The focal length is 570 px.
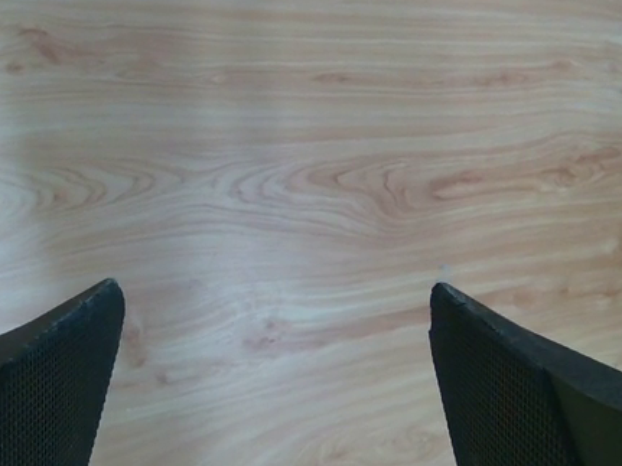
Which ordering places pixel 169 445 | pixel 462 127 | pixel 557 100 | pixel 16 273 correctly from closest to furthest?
pixel 16 273 → pixel 169 445 → pixel 462 127 → pixel 557 100

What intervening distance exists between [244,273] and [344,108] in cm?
13.1

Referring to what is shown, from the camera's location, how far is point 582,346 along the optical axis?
0.519m

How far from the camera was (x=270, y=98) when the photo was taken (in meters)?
0.363

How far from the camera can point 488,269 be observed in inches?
18.09

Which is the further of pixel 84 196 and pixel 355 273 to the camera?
pixel 355 273

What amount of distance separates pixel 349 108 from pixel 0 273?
0.242 m

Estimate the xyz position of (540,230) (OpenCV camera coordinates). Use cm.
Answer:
(19.1, -0.3, 48.0)

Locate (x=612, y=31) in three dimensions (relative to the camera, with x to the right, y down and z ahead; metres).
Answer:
(0.259, -0.174, 0.492)

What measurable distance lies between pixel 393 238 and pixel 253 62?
16.0 cm

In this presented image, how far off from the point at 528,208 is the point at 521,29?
0.143 m

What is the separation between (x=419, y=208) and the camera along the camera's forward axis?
0.423 meters

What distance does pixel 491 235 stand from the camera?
0.457m

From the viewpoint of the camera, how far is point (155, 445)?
355mm

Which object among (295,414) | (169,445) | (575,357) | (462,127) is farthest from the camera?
(462,127)

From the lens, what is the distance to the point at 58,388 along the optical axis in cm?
10.4

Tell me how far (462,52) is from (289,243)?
19.7 centimetres

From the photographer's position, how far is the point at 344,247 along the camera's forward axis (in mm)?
399

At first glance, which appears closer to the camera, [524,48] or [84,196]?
[84,196]

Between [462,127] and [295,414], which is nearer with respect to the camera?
[295,414]

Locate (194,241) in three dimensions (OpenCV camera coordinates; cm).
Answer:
(-7.4, 0.5, 35.1)

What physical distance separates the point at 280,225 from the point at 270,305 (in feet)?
0.176

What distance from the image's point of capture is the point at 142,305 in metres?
0.341
